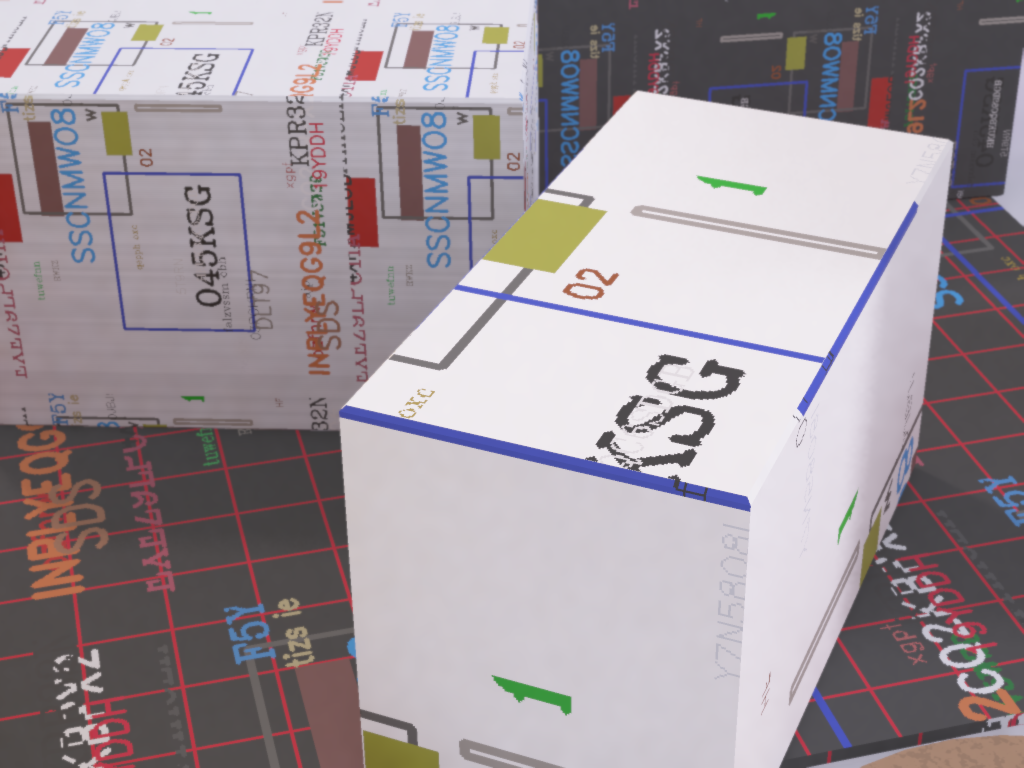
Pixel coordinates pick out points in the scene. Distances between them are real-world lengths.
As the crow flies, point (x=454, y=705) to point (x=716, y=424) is 6.3cm.
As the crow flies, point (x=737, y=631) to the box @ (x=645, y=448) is 2.8cm.
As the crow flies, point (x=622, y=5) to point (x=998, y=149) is 10.6cm.
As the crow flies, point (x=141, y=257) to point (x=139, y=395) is 3.3cm.
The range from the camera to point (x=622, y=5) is 45.1cm.
